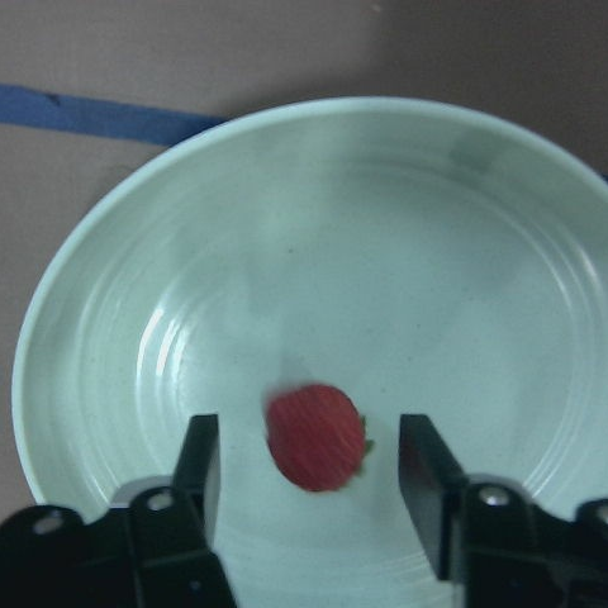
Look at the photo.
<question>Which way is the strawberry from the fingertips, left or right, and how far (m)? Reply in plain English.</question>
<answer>My estimate is 0.003 metres to the right.</answer>
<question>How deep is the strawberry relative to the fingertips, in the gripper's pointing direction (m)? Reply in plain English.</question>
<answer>Approx. 0.034 metres.</answer>
